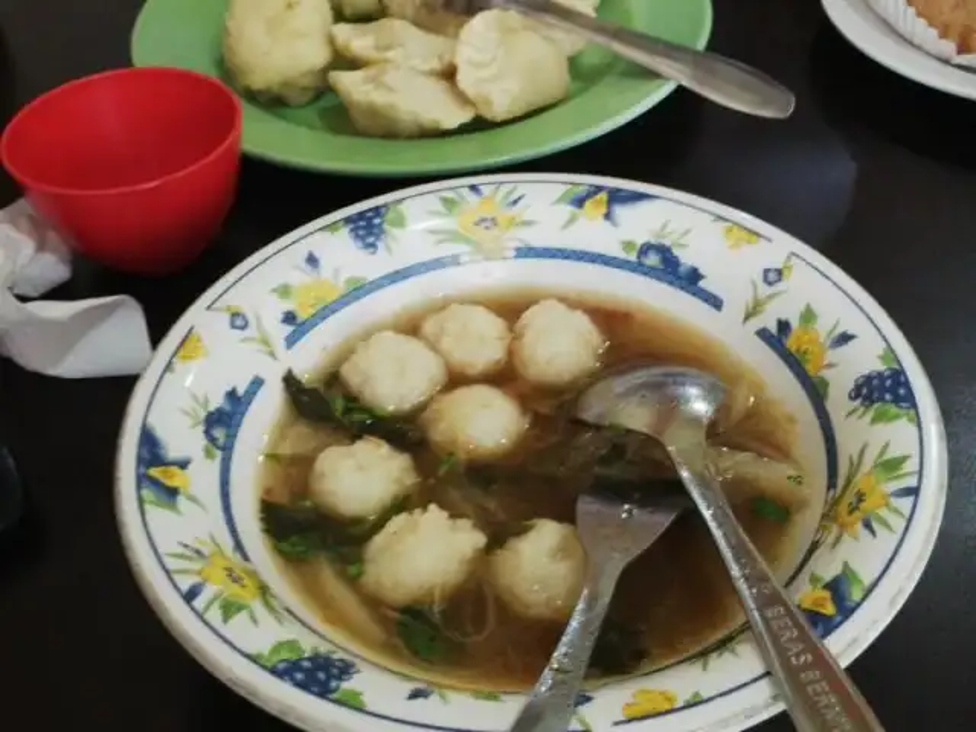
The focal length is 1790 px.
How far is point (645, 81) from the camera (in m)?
0.619
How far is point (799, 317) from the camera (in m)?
0.484
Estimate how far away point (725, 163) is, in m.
0.621
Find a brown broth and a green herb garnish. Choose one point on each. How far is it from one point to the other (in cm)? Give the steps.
Brown broth: pixel (645, 587), depth ≈ 44.7 cm
Green herb garnish: pixel (348, 414), depth ≈ 50.5 cm
Gap in the image plane ≈ 8.9 cm
Depth gap = 50.5 − 44.7 = 5.8 cm
Distance = √(gap in the image plane² + depth gap²) = √(8.9² + 5.8²) = 10.6 cm
